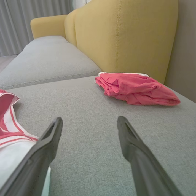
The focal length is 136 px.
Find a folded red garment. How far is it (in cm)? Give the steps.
Location: (135, 89)
Opposite edges: (102, 88), (171, 90)
Apparent span = √((171 - 102)² + (90 - 88)²) = 69 px
Physical span ≈ 14.7 cm
Depth = focal length × physical span / apparent span = 136 × 14.7 / 69 = 29.0 cm
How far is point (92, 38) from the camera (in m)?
0.867
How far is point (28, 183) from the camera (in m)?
0.061
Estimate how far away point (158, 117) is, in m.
0.264
